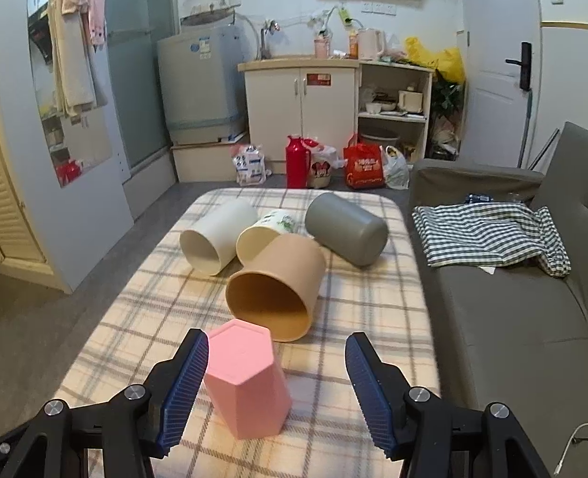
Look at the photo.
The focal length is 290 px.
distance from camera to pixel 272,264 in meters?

0.26

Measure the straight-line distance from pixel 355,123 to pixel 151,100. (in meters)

1.35

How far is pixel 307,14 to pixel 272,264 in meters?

2.18

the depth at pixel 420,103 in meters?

1.70

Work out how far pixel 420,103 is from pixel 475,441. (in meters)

2.08

